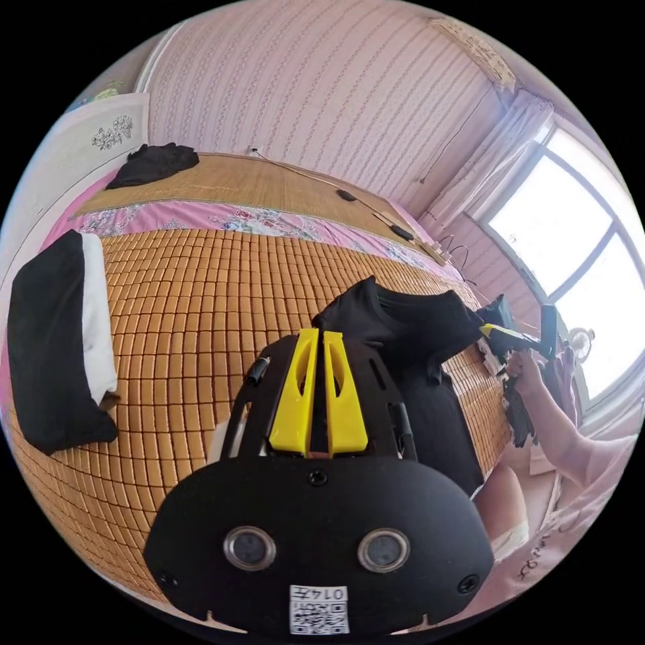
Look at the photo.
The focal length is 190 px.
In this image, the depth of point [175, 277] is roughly 11.8 in.
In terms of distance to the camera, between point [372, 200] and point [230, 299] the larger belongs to point [372, 200].
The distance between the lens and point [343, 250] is 22.7 in.
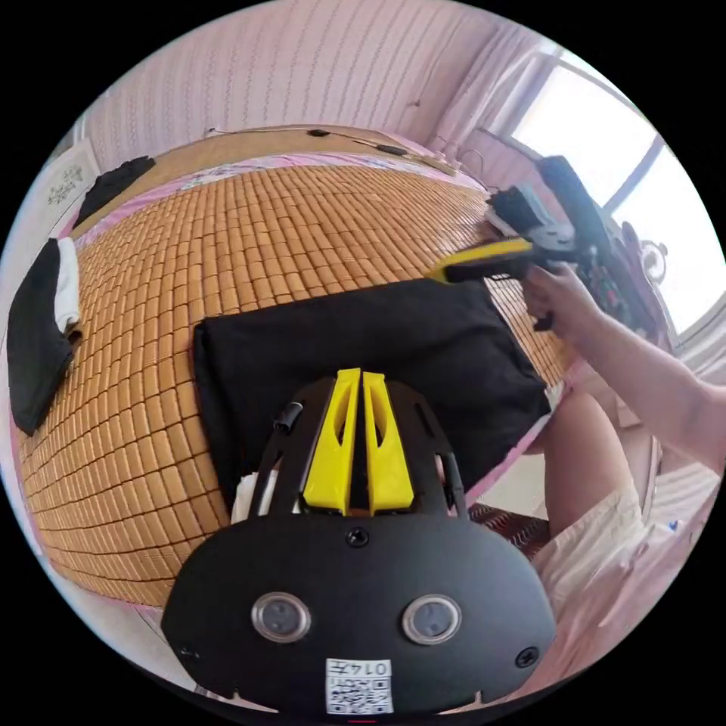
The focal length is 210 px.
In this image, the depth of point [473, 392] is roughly 10.3 in.
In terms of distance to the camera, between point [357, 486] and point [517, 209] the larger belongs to point [517, 209].
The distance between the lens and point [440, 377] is 10.1 in.
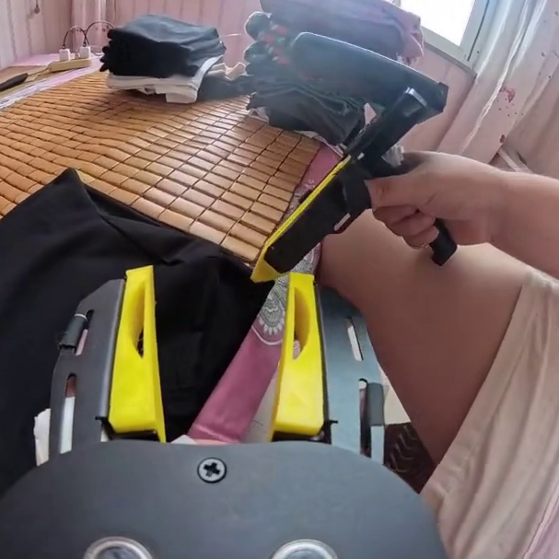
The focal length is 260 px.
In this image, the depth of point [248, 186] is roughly 12.5 in.
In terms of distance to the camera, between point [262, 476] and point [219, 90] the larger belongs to point [219, 90].
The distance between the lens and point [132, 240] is 8.4 in.
